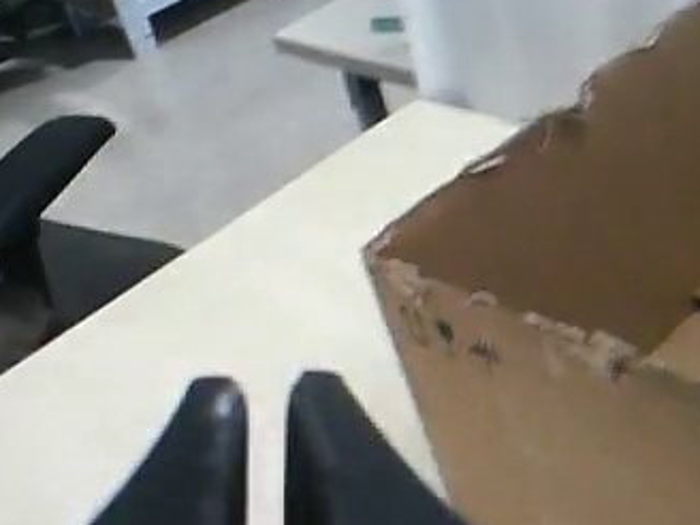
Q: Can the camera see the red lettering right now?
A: No
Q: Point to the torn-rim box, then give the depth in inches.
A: (x=575, y=389), 14.8 in
